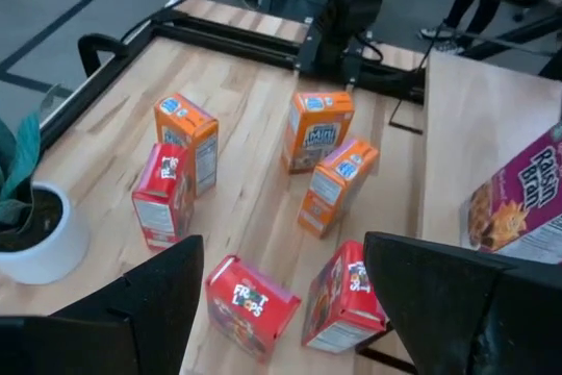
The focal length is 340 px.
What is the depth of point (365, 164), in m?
0.383
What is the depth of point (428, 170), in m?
0.359
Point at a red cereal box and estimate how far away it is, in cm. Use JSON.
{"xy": [345, 319], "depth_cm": 28.7}
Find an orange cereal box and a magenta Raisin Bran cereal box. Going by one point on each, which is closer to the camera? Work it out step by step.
Orange cereal box: pixel (187, 128), depth ≈ 39.1 cm
Magenta Raisin Bran cereal box: pixel (522, 208), depth ≈ 24.6 cm
Compare the depths: 24.6 < 39.1
Closer to the camera: magenta Raisin Bran cereal box
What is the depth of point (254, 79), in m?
0.654
